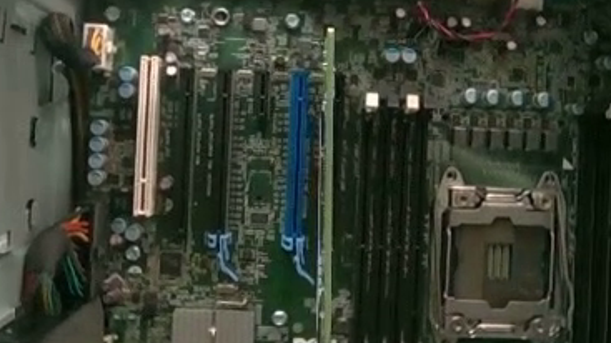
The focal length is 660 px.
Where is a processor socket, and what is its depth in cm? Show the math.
Location: (496, 233)
Edges: (497, 188), (497, 338)
Size in pixels = 338 - 188 = 150 px
Actual size ~ 8.3 cm
Distance from the camera = focal length * actual size / size in pixels = 660 * 8.3 / 150 = 36.5 cm
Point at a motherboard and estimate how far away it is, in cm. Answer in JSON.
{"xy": [370, 172], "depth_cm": 36.4}
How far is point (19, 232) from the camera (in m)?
0.29
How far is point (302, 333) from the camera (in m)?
0.36
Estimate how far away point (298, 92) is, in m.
0.36
